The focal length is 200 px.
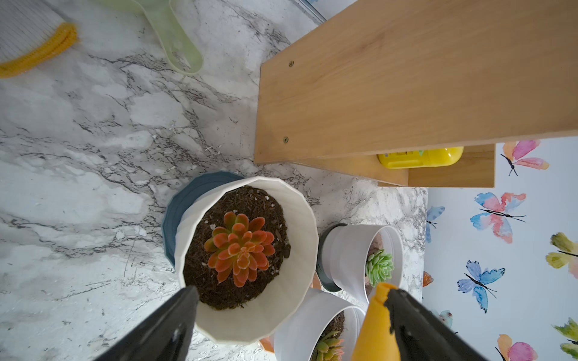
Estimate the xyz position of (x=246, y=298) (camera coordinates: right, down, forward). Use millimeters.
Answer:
(-51, 120, 227)

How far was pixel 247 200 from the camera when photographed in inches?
8.81

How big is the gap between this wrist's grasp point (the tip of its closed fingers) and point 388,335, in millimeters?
99

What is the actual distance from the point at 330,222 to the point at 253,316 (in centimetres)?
25.6

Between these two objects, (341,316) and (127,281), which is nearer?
(127,281)

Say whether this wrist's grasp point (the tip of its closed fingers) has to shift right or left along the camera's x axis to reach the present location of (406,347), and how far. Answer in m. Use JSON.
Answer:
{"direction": "right", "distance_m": 0.045}

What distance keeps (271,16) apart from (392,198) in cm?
51.6

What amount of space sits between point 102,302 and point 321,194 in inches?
13.50

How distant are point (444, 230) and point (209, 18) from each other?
36.61 inches

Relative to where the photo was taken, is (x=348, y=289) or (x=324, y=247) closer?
(x=348, y=289)

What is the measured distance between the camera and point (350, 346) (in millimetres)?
313

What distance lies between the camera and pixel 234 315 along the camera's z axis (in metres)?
0.21

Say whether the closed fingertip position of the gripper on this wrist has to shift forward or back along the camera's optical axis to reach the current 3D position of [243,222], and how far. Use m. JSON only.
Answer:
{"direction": "forward", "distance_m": 0.103}

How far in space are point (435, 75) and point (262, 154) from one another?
0.708 feet

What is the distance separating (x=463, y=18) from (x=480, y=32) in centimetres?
1.7

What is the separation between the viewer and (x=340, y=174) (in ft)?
1.47

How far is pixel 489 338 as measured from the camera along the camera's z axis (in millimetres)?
643

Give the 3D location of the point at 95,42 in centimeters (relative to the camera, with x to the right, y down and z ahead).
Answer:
(-20.0, -13.5, 20.6)

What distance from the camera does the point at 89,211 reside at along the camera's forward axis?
0.20 metres

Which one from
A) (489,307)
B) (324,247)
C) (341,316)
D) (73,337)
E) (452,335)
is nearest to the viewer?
(452,335)

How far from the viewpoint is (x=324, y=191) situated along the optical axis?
41.9 cm

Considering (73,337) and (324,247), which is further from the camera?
(324,247)

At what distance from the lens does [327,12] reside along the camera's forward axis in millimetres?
429

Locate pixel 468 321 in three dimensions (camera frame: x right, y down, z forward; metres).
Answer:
(0.600, 0.436, 0.685)

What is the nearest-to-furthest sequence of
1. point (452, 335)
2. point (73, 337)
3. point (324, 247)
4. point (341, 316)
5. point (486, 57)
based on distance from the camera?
point (452, 335) < point (486, 57) < point (73, 337) < point (341, 316) < point (324, 247)

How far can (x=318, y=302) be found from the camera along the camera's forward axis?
27.9 cm

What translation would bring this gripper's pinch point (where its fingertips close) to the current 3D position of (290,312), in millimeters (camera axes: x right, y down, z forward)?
(-2, 71, 109)
